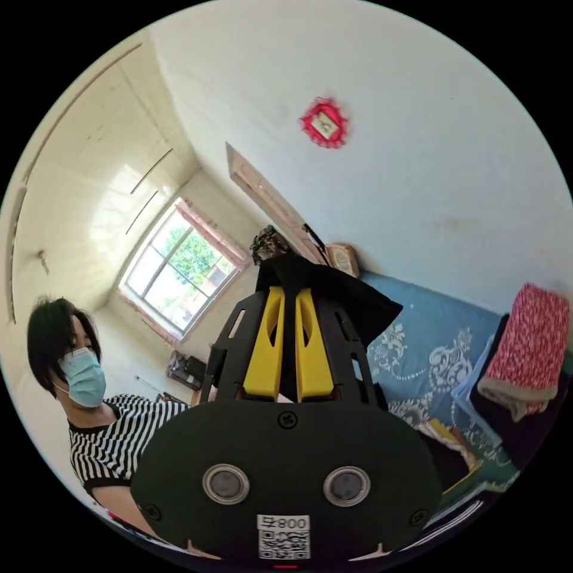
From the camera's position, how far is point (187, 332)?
12.855 feet

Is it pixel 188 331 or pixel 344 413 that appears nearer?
pixel 344 413

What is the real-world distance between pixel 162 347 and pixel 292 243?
171.44 inches

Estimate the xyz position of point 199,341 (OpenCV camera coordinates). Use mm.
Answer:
(-2260, 1271, 4058)

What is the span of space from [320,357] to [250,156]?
1647mm

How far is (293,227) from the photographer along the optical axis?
7.903 ft

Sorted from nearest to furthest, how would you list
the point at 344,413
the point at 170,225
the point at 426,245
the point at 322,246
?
1. the point at 344,413
2. the point at 426,245
3. the point at 322,246
4. the point at 170,225

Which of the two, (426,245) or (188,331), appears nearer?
(426,245)

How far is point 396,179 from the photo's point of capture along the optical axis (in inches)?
19.81

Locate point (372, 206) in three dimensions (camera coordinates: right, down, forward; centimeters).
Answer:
(47.3, -46.2, 75.7)

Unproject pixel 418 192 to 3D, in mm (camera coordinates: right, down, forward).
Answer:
(535, -400, 466)

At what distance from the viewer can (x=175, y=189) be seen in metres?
2.94

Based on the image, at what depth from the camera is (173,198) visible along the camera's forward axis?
305.2 cm

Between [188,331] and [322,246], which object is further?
[188,331]

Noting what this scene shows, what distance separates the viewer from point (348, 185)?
0.76m

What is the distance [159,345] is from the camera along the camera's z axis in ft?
12.45

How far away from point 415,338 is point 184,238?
14.644 feet

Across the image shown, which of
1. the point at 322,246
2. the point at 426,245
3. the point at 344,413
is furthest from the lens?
the point at 322,246

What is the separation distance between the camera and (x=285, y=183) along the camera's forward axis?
3.955 feet

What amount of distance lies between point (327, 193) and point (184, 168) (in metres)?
3.56

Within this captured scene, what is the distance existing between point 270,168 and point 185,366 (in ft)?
15.16

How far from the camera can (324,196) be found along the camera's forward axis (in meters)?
1.00

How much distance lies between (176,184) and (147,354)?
4280mm
